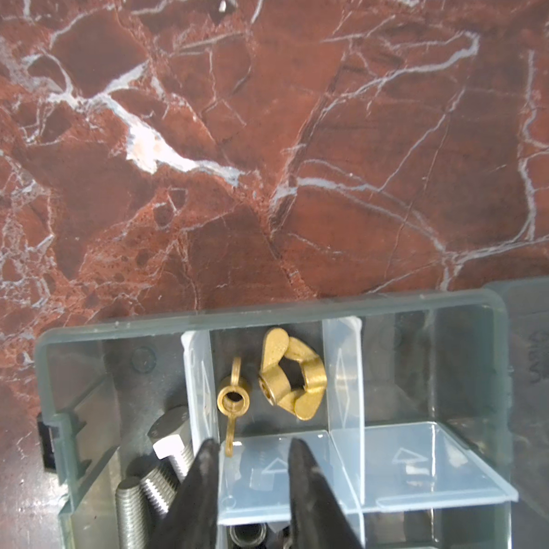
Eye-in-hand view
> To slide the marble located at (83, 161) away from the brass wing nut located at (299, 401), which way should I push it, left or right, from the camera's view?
Left
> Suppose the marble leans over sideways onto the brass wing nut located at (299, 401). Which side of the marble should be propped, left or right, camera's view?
Right
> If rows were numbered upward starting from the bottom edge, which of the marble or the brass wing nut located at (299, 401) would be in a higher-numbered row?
The marble
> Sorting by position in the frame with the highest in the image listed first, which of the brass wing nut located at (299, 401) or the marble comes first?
The marble
